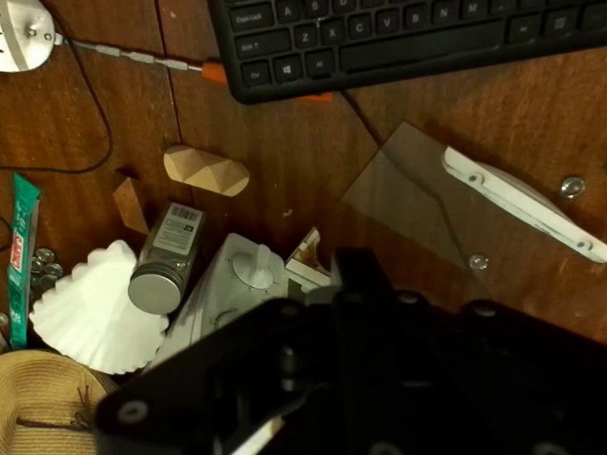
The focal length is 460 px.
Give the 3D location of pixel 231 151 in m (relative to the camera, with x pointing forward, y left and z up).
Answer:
(0.405, 0.064, 0.067)

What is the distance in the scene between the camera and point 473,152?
0.41 m

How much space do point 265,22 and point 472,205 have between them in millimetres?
245

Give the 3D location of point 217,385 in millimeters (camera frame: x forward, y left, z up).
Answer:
(93, 18, -32)

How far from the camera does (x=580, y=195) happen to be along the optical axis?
0.43m

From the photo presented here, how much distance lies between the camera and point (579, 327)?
0.52 meters

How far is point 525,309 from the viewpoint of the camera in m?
0.51

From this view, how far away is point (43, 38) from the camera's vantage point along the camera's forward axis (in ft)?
1.13

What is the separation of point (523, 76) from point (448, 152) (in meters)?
0.08

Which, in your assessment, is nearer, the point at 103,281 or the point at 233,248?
the point at 233,248

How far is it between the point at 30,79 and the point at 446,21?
1.073 feet

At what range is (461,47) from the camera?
0.34 m

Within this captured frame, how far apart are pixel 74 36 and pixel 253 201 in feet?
0.66

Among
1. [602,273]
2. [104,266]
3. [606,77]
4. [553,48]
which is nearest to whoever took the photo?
[553,48]

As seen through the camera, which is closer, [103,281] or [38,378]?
[103,281]

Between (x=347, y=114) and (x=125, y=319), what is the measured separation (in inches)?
12.02

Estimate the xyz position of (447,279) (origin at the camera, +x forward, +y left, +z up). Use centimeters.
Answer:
(48.4, -14.5, -5.3)

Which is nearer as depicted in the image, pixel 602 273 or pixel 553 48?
pixel 553 48

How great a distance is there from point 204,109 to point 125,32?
8.3cm

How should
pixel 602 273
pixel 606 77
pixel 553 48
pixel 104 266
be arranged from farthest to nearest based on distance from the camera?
1. pixel 602 273
2. pixel 104 266
3. pixel 606 77
4. pixel 553 48

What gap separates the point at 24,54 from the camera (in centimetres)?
34.5

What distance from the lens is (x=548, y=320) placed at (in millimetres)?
515

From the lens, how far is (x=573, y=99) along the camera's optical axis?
385mm
